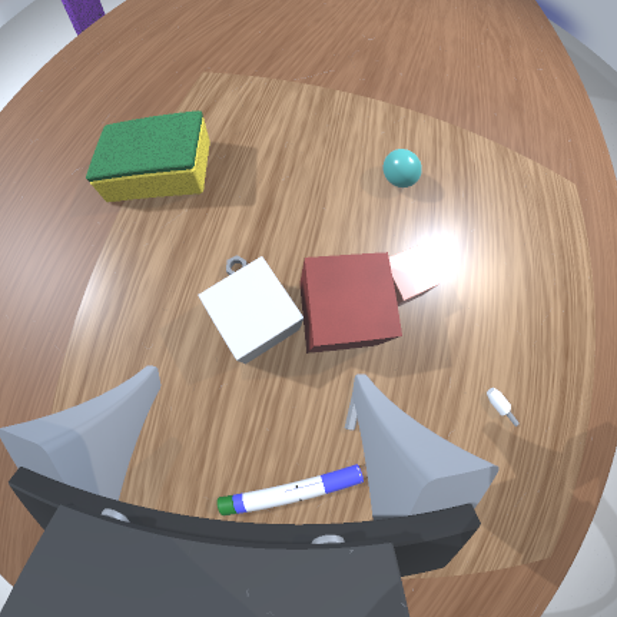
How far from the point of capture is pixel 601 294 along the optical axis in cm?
23.5

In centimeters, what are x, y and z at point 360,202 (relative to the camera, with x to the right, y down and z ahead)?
(3.9, -7.9, 22.7)

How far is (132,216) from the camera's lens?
0.688 feet

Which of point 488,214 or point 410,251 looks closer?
point 410,251

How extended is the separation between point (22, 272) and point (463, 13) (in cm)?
75.4

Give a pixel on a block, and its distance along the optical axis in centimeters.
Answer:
[348,302], 16.1 centimeters

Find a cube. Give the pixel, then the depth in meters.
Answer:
[252, 311], 0.161 meters

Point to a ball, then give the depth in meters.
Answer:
[402, 168], 0.207 meters

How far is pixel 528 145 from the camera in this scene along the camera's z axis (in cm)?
26.9

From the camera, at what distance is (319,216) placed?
8.71 inches

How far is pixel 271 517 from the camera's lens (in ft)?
0.570

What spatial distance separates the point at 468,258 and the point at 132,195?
0.265 meters

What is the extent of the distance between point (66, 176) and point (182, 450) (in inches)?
10.14

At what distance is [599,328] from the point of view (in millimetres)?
226

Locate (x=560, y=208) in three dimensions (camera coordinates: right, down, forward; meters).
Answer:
(0.269, -0.097, 0.250)

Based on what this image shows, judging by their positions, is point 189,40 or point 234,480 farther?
point 189,40

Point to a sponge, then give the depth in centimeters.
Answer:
(151,158), 18.1 centimeters

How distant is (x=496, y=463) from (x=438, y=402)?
0.074 meters

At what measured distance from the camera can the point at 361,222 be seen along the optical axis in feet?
0.732

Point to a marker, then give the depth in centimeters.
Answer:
(292, 491), 16.8 centimeters

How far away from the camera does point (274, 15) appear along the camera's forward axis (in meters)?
0.290

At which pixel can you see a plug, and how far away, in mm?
(501, 404), 192 mm

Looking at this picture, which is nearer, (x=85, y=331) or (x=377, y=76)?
(x=85, y=331)
